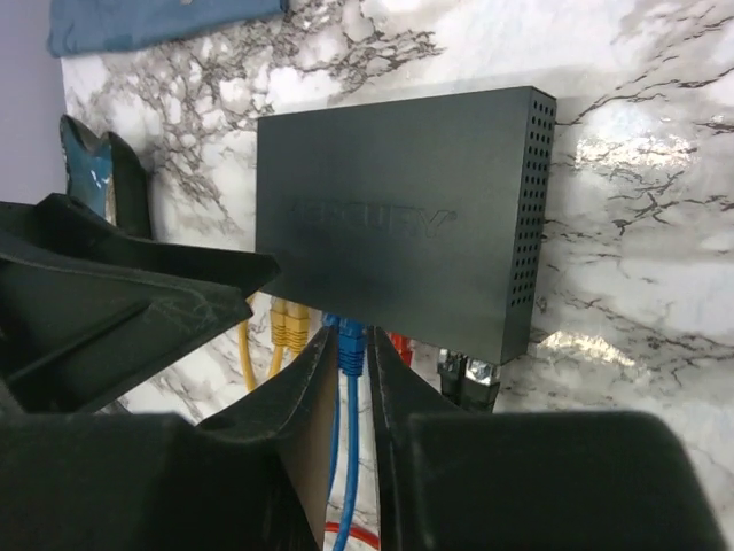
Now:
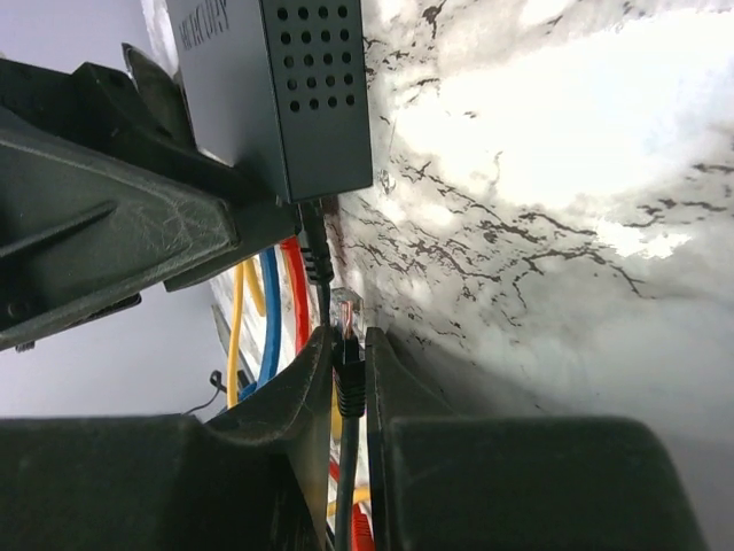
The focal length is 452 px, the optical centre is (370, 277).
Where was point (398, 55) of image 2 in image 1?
[580, 235]
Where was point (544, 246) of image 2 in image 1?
[701, 353]
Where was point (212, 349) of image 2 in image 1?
hidden
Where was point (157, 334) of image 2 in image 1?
hidden
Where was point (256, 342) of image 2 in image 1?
hidden
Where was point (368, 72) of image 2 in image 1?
[542, 238]
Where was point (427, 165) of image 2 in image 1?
[597, 300]
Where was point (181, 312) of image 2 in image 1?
hidden
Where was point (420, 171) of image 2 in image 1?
[588, 303]
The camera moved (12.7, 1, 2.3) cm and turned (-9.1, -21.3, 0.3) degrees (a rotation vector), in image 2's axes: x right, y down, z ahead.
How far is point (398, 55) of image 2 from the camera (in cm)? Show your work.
In image 1: (580, 235)
Lens distortion: small
Without the rotation = (580, 235) rotated by (9.1, 21.3, -0.3) degrees = (855, 132)
Parallax in x = 855 - 398 = 457 px
Pixels from centre = 855 - 370 = 485 px
Depth = (focal length * move right - pixels from centre * move ahead) / parallax = (452 * 12.7 - 485 * 2.3) / 457 = (5740.4 - 1115.5) / 457 = 4624.9 / 457 = 10.1 cm
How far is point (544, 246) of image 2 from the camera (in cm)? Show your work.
In image 1: (701, 353)
Lens distortion: small
Without the rotation = (701, 353) rotated by (9.1, 21.3, -0.3) degrees = (1068, 296)
Parallax in x = 1068 - 544 = 524 px
Pixels from centre = 1068 - 370 = 698 px
Depth = (focal length * move right - pixels from centre * move ahead) / parallax = (452 * 12.7 - 698 * 2.3) / 524 = (5740.4 - 1605.4) / 524 = 4135 / 524 = 7.9 cm
